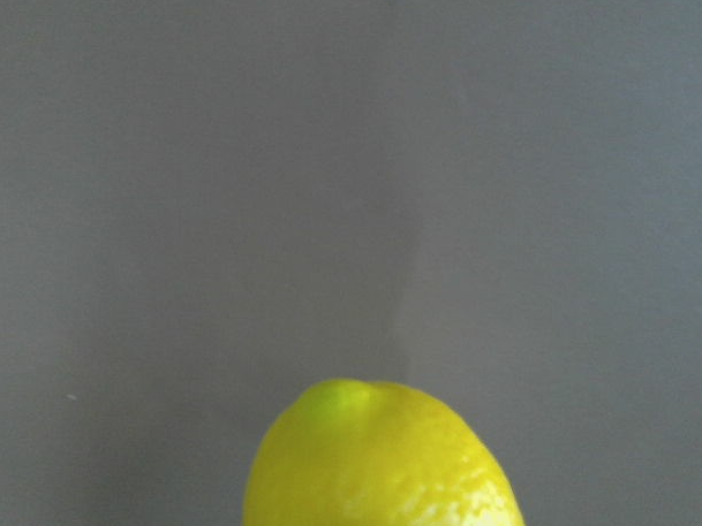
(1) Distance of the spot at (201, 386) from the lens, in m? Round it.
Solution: approx. 0.17 metres
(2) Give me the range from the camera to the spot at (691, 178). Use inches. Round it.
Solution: approx. 6 inches
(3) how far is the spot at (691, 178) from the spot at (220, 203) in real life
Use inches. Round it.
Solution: approx. 6 inches
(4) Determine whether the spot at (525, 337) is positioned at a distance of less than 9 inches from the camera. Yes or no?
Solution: yes
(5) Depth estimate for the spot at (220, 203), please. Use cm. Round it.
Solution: approx. 16 centimetres
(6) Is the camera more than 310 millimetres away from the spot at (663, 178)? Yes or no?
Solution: no
